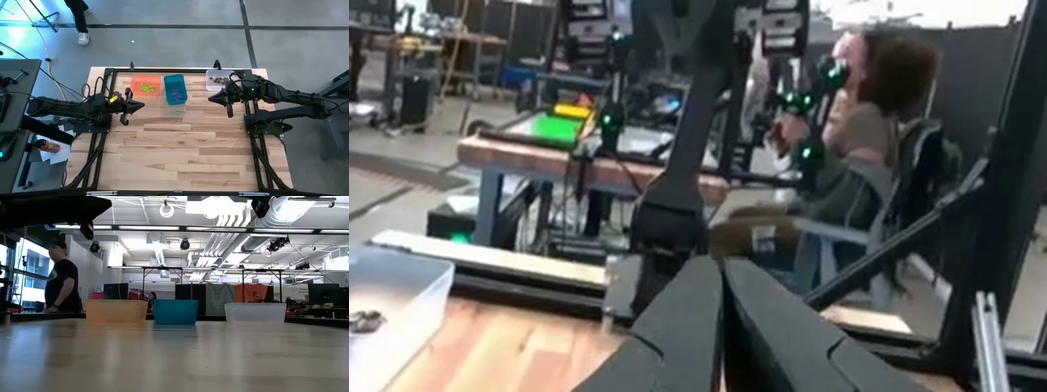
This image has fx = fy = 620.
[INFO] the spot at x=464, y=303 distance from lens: 71 cm
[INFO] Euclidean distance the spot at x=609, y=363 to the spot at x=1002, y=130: 73 cm
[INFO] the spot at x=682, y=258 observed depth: 72 cm
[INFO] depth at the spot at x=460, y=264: 77 cm
